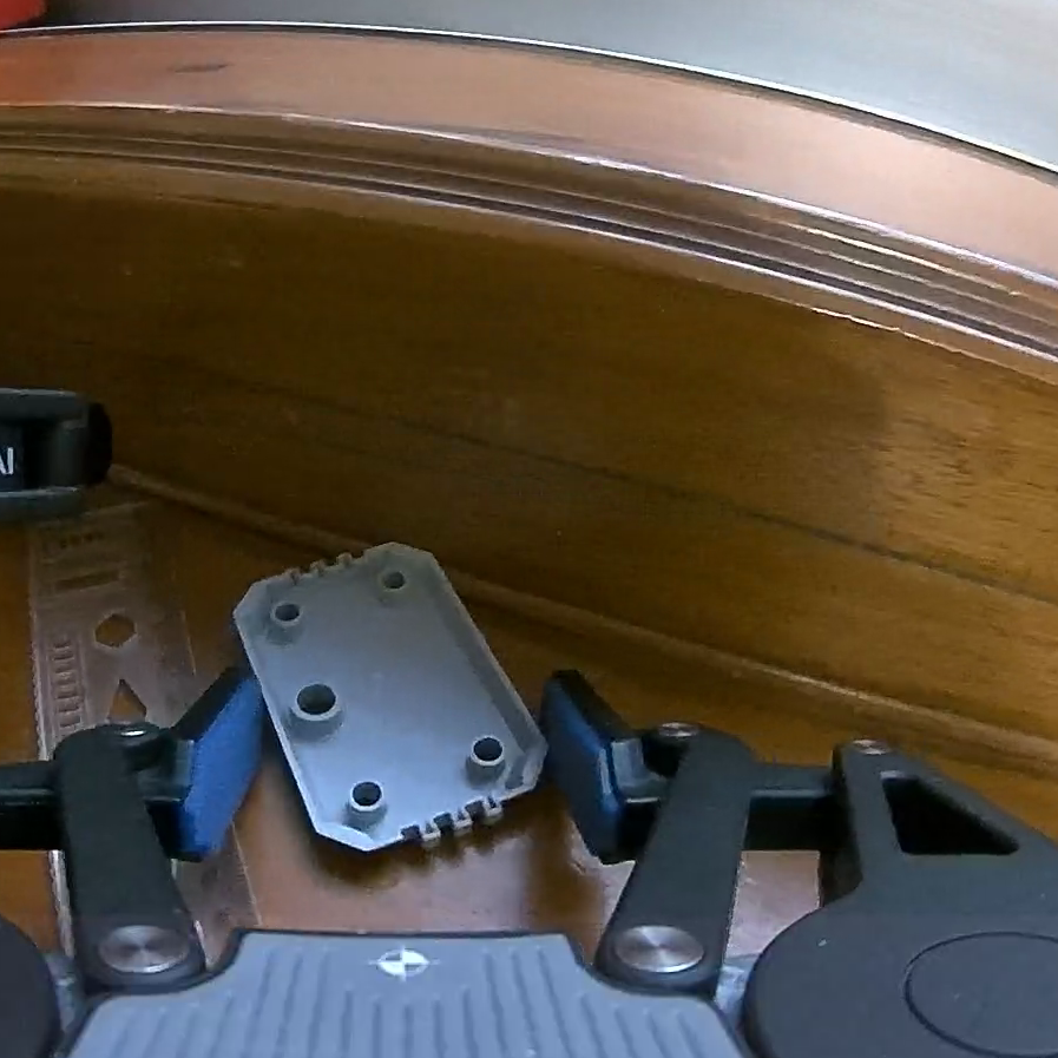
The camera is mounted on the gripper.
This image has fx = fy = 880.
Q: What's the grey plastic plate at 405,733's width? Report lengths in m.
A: 0.039 m.
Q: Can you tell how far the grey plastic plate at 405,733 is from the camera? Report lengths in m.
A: 0.143 m.
